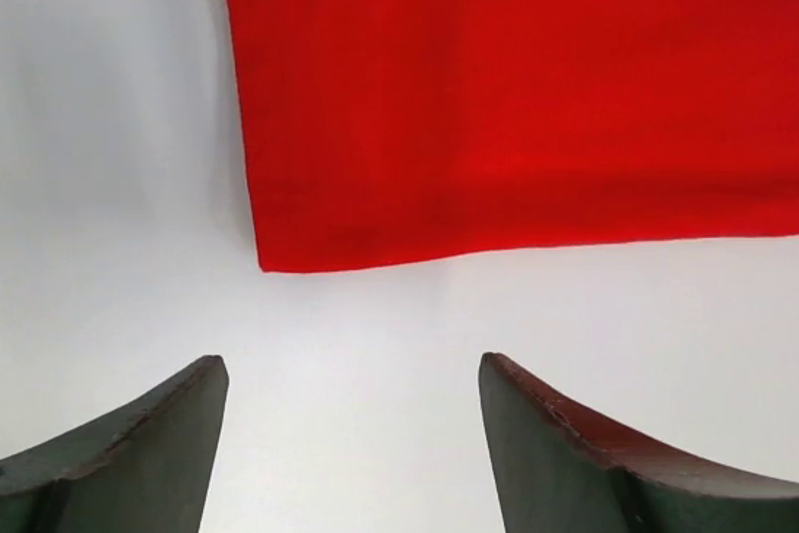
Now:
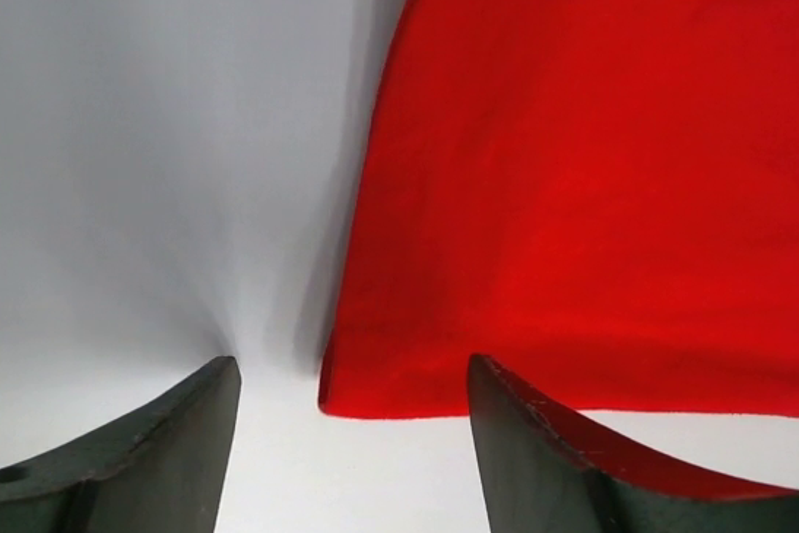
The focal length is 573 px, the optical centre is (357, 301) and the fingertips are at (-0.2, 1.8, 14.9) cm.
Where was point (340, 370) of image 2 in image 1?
[271, 235]
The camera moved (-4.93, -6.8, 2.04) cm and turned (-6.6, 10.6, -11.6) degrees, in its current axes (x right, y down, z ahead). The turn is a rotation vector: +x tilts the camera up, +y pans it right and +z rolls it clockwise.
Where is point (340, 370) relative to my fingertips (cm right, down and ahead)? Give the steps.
Same point in image 1: (271, 235)
Lens distortion: small
Corrected for the turn = (271, 235) rotated by (6.6, -10.6, 11.6) degrees = (179, 134)
Disparity in y = 134 − 370 = -236 px
Pixels from centre = 134 − 301 = -167 px
Depth = (focal length × move down − pixels from centre × move ahead) / disparity = (573 × (-6.8) − (-167) × 2.04) / (-236) = (-3896.4 − (-340.68)) / (-236) = -3555.72 / (-236) = 15.1 cm
Right of the camera = (x − centre x) × depth / focal length = (340 − 357) × 15.1 / 573 = -0.4 cm
Down from the camera = (y − centre y) × depth / focal length = (370 − 301) × 15.1 / 573 = 1.8 cm
Offset = (right, down, depth) − fingertips = (-0.4, 1.8, 15.1) − (-0.2, 1.8, 14.9) = (-0.2, 0.0, 0.2) cm
Would the fingertips close on that exact spot? yes
